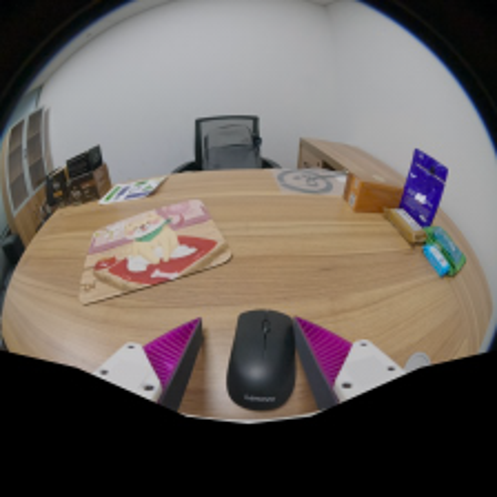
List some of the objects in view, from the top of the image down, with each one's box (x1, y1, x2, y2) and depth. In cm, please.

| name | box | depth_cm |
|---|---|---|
| black office chair | [173, 115, 280, 173] | 102.1 |
| wooden cabinet | [297, 138, 404, 213] | 35.3 |
| cartoon dog mouse pad | [80, 200, 231, 304] | 30.1 |
| small yellow box | [384, 209, 426, 244] | 31.4 |

